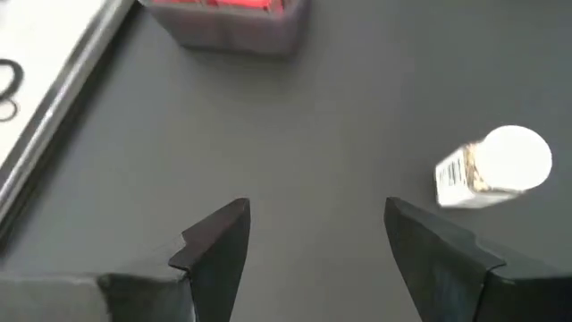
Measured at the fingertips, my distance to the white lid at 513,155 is 0.185 metres.
